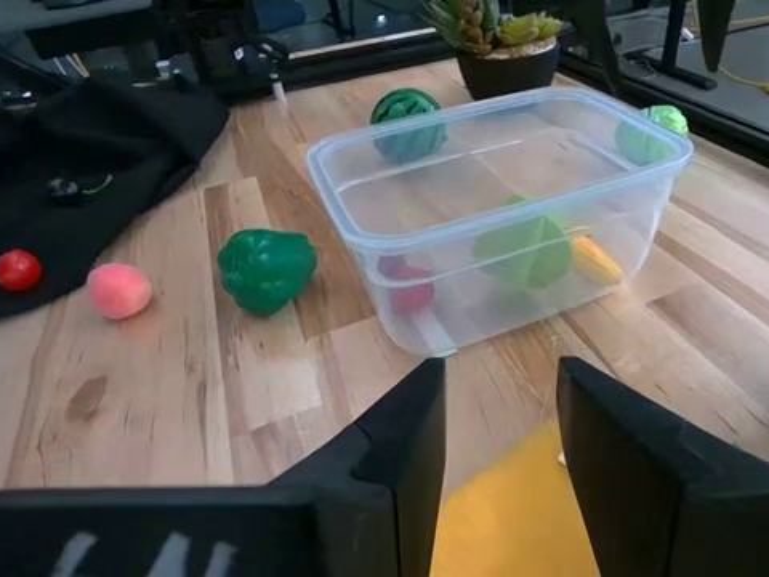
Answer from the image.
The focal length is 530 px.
(1) Distance from the end of the fingers to the small dark red fruit @ 16,266, please. Give it in m. Leave out the unit.
Solution: 0.367
(2) how much left or right till im lined up with the container @ 529,178
Give it in m. Leave out the unit. Use signs: + is right.
Solution: 0.040
(3) Give me the depth of the container @ 529,178. Give it in m. Leave out the unit.
Solution: 0.357
